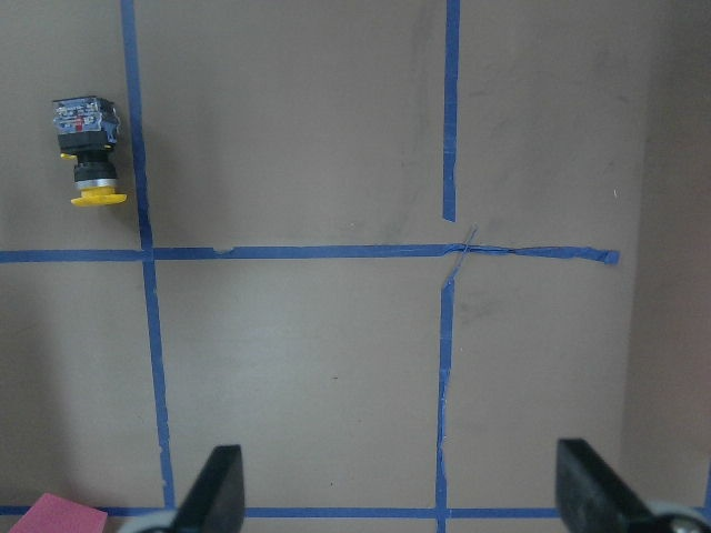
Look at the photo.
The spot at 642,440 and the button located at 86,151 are 500 millimetres apart.
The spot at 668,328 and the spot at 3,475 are 590 millimetres apart.
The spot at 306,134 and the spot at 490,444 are 300 millimetres apart.
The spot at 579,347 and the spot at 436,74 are 245 millimetres apart.
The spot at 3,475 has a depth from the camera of 463 millimetres.
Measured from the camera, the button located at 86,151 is 373 millimetres away.
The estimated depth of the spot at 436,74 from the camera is 382 millimetres.
